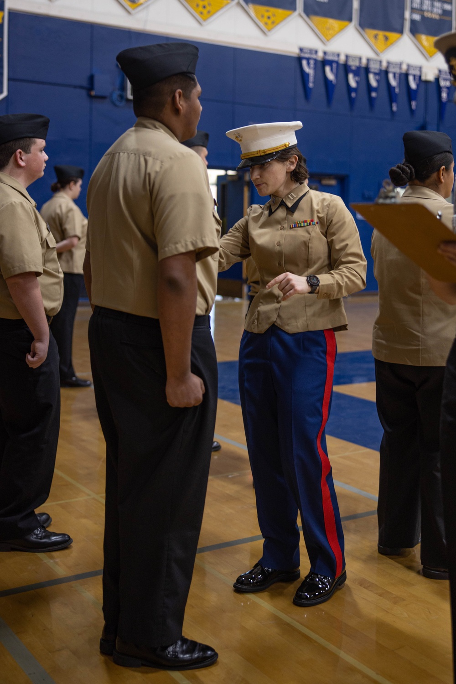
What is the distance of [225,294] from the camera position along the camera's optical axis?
16.0ft

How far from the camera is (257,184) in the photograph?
267 cm

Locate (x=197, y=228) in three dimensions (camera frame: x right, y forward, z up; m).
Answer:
(-0.08, 1.88, 0.30)

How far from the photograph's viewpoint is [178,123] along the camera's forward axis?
2049 mm

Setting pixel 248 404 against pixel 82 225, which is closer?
pixel 248 404

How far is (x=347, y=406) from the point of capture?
5.68 meters

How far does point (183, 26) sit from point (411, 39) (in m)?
4.87

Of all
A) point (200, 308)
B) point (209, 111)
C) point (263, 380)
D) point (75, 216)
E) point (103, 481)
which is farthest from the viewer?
point (209, 111)

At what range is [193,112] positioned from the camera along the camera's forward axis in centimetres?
205

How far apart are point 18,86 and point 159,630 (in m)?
9.88

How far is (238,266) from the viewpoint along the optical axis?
547 inches

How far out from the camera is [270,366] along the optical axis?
2645mm

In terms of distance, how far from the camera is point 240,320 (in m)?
10.3

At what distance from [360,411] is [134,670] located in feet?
11.9

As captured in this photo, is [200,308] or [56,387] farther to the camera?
[56,387]

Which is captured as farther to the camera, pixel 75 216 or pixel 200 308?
pixel 75 216

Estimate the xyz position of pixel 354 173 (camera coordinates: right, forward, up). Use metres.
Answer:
(2.42, 13.77, 3.21)

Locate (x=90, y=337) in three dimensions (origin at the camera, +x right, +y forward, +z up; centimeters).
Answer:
(-40, 212, 1)

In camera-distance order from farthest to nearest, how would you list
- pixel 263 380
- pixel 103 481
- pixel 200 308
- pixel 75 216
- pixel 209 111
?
1. pixel 209 111
2. pixel 75 216
3. pixel 103 481
4. pixel 263 380
5. pixel 200 308

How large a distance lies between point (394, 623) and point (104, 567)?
984mm

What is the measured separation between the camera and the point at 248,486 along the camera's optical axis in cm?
382

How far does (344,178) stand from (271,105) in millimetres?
2089

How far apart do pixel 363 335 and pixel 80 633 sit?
7.45 metres
